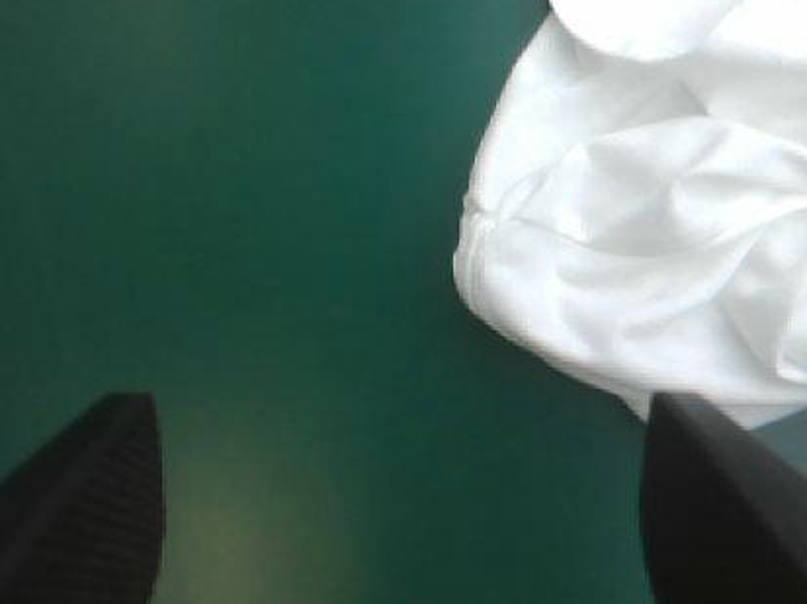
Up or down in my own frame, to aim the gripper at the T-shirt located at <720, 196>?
down
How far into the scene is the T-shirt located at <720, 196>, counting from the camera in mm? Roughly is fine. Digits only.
302
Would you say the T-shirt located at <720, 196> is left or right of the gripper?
right
